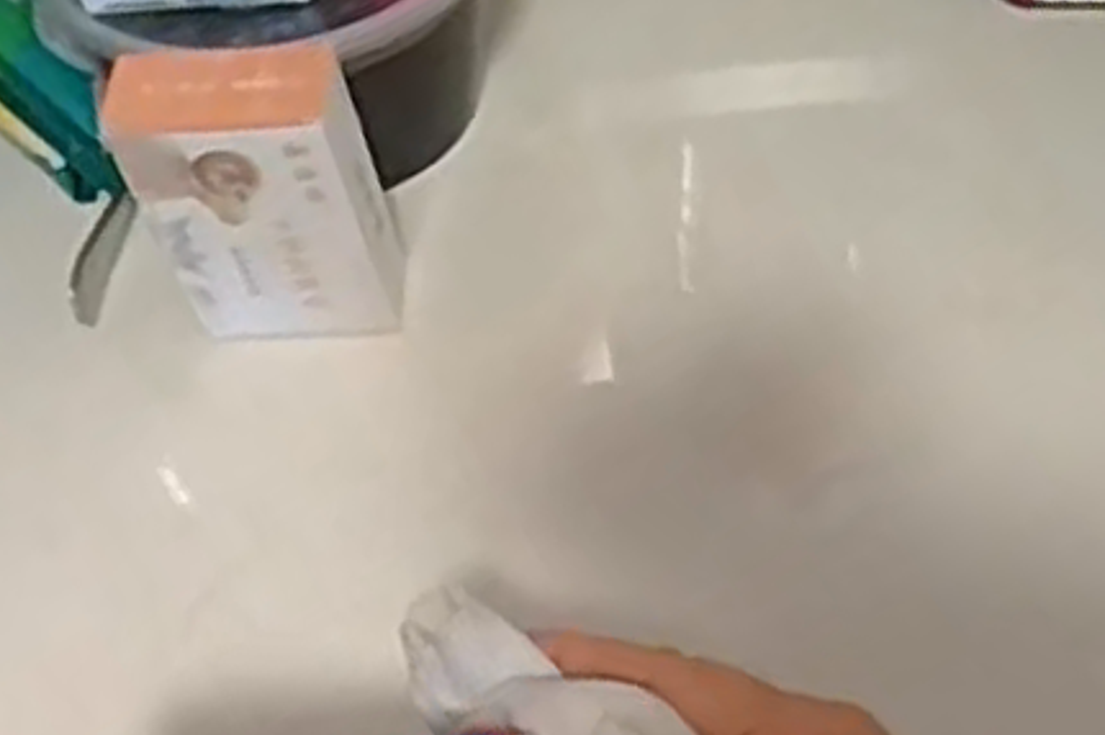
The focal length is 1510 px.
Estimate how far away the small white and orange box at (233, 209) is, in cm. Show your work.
Edges: (114, 65), (393, 330)
Physical span ~ 10.9 cm
Span in the image = sqrt((393 - 114)**2 + (330 - 65)**2) = 385 px
Distance = focal length * physical span / span in the image = 1510 * 10.9 / 385 = 42.8 cm
